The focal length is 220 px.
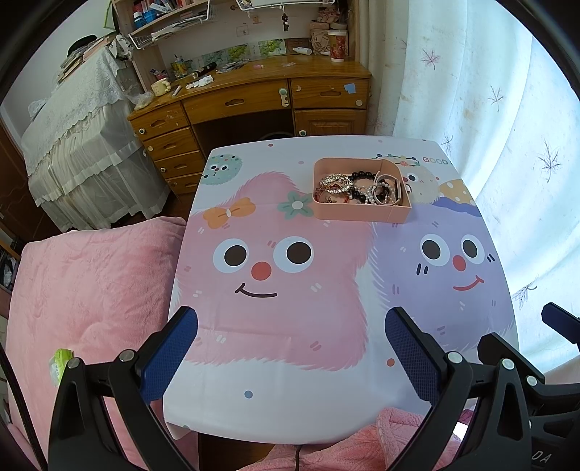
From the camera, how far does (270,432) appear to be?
0.781ft

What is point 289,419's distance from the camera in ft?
0.812

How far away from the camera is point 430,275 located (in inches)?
12.90

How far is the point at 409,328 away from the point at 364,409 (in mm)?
257

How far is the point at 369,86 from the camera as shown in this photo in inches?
28.46

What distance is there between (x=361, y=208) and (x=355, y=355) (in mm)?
239

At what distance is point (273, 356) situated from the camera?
0.299m

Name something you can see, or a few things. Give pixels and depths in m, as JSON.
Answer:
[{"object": "jewelry", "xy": [356, 191], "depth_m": 0.415}, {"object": "table", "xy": [290, 380], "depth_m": 0.279}, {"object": "pink tray", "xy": [359, 213], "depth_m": 0.378}]

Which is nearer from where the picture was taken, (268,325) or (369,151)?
(268,325)

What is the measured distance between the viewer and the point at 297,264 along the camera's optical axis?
0.369 metres

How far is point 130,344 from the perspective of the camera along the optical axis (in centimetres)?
44.9

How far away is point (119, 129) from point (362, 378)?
144.7cm

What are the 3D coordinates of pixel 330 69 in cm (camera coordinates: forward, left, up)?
(71.9, -17.7, 75.1)

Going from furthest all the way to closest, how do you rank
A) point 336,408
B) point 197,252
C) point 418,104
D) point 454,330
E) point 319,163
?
point 418,104 → point 319,163 → point 197,252 → point 454,330 → point 336,408

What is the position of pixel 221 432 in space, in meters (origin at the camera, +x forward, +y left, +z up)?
(0.240, 0.103, -0.285)

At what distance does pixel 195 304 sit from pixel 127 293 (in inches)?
14.09

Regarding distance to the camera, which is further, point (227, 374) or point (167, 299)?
point (167, 299)

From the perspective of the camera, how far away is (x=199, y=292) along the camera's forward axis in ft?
1.187
